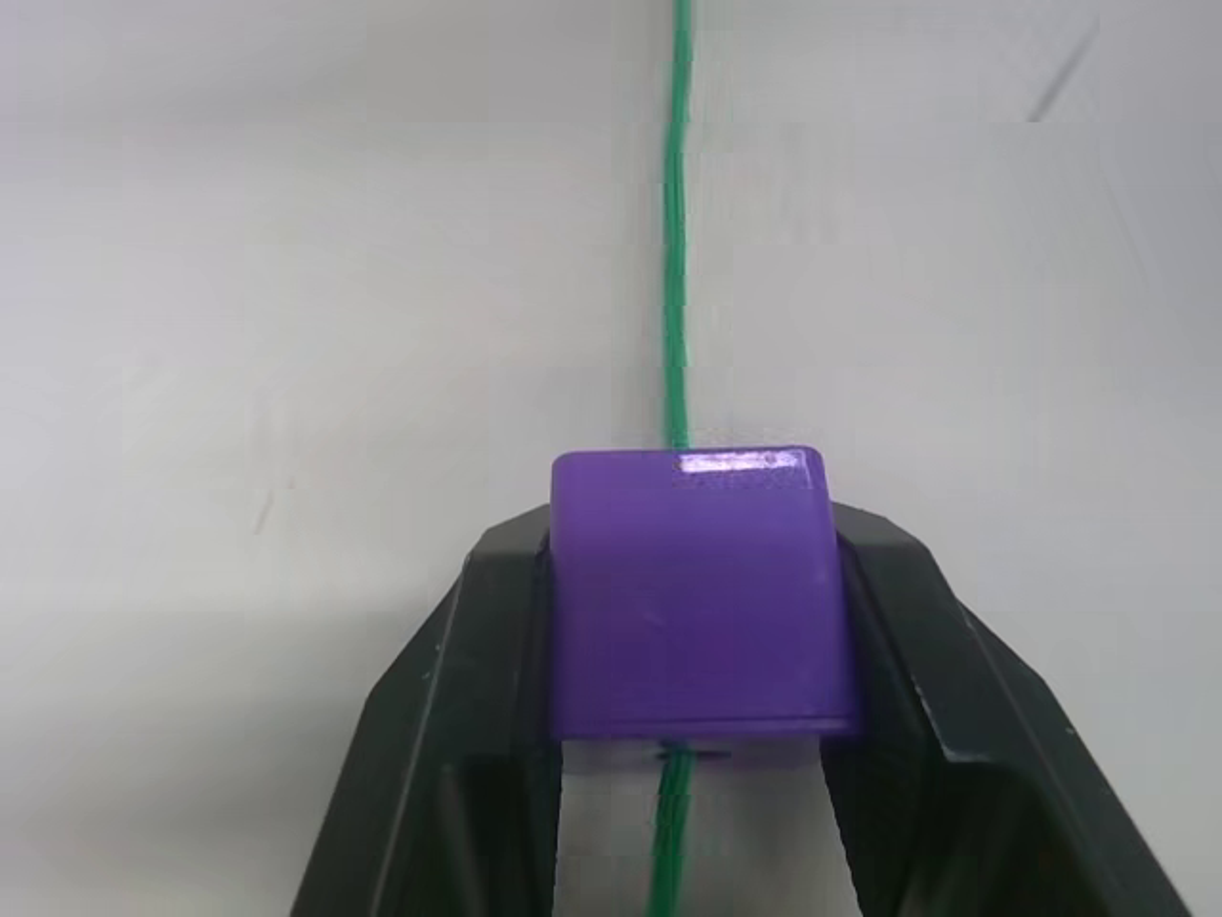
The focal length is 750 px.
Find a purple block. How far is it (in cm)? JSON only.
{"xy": [699, 587], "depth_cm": 7.2}
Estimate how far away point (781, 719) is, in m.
0.07
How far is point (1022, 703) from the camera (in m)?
0.06
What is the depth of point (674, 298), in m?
0.12
